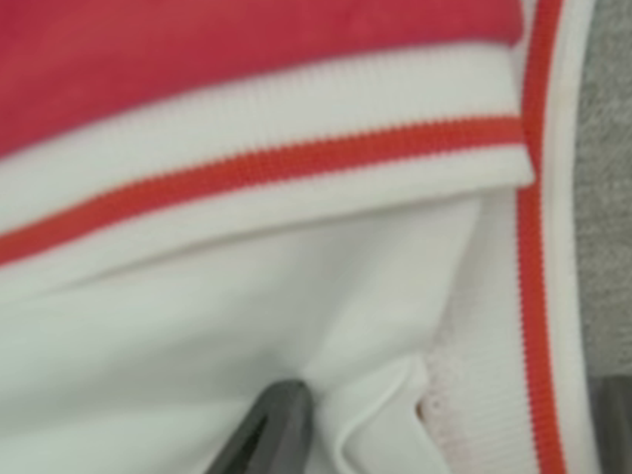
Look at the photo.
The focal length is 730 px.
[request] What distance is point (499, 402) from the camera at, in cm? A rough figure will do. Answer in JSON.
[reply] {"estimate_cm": 9}
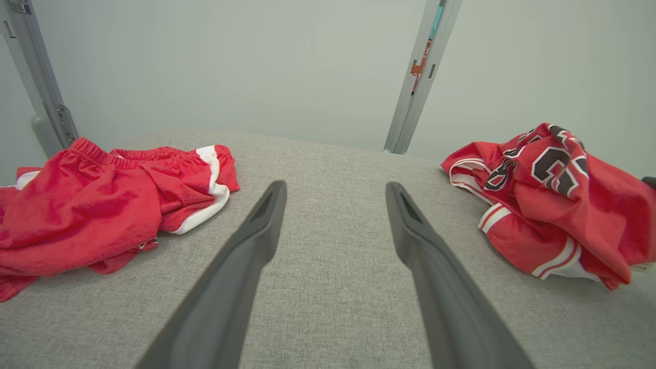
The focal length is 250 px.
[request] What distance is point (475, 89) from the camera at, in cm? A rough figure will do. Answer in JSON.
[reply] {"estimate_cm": 68}
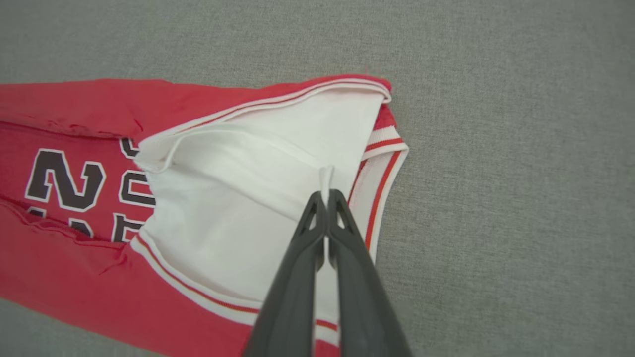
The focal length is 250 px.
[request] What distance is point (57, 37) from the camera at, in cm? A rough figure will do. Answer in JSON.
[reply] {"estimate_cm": 23}
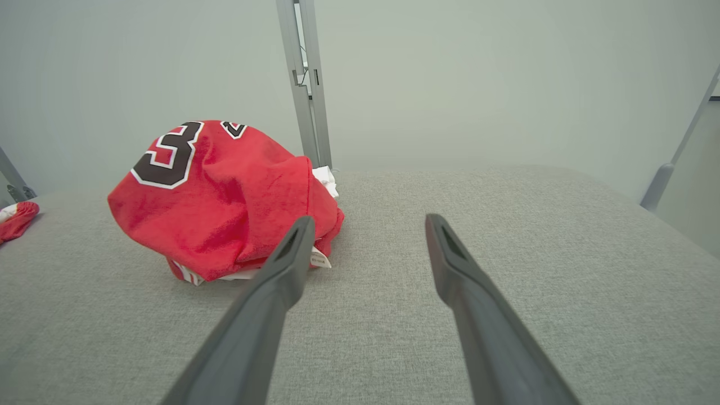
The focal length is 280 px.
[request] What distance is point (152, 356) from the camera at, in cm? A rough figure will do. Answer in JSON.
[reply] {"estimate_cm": 21}
